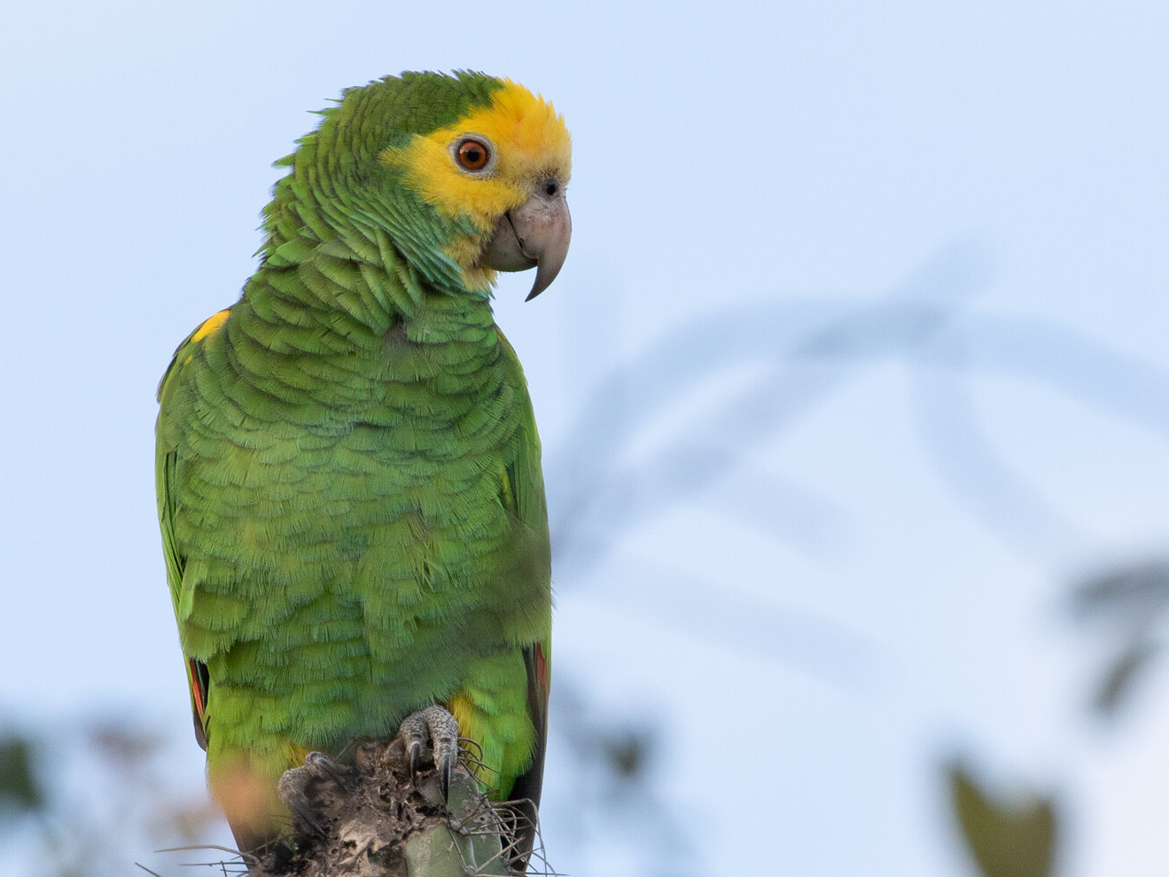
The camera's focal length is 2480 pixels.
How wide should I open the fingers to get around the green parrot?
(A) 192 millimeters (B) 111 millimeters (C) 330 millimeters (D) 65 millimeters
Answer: (B)
